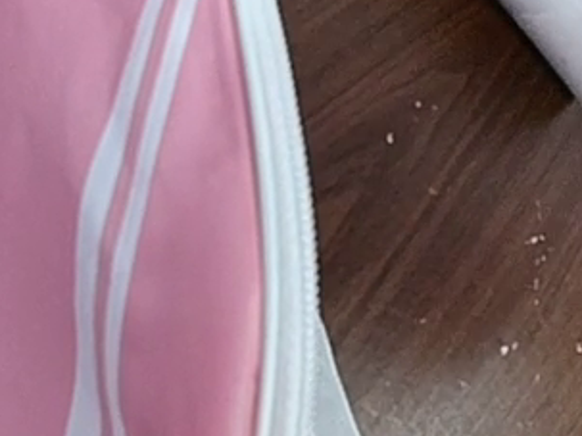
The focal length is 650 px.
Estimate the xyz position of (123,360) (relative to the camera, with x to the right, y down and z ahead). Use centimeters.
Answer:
(-4.4, 3.7, 16.2)

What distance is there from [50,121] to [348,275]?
107 mm

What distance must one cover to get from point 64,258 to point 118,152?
3.2 centimetres

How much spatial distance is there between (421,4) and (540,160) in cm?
8.3

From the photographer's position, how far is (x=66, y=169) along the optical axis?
0.552 feet

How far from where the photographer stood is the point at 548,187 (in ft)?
0.873

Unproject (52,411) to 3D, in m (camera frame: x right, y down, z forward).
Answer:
(-0.062, 0.050, 0.155)

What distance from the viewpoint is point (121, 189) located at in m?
0.170

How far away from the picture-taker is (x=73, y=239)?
16.6cm

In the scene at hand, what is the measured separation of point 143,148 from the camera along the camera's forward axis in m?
0.173

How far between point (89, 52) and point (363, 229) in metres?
0.108

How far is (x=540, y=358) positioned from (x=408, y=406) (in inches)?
2.66

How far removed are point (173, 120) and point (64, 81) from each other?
0.033m

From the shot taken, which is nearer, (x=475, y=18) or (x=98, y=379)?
(x=98, y=379)

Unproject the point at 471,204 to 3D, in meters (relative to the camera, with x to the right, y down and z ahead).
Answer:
(0.070, -0.006, 0.245)

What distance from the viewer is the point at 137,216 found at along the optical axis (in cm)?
17.0

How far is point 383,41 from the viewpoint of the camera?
0.249m

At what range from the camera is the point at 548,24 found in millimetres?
252

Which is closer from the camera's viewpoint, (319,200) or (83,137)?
(83,137)

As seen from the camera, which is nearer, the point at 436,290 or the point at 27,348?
the point at 27,348

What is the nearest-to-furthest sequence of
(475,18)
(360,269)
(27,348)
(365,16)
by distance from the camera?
1. (27,348)
2. (360,269)
3. (365,16)
4. (475,18)

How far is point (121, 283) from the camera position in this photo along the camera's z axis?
0.166 meters

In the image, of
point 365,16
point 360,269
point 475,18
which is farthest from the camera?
point 475,18
